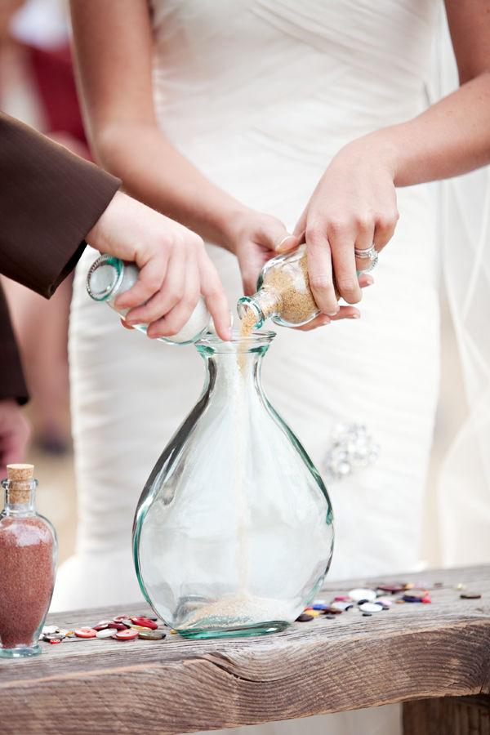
[request] Do you know how wide the clear glass vessel @ (231, 509) is? Tell me briefly.
[reply] Maybe 0.17 m.
[request] Could you estimate how far the sand-filled bottle @ (126, 278) is from the camera? Tell me briefly.
[reply] About 1.38 m.
[request] Next: overall length of the clear glass vessel @ (231, 509). Tell me briefly.
[reply] 0.26 m.
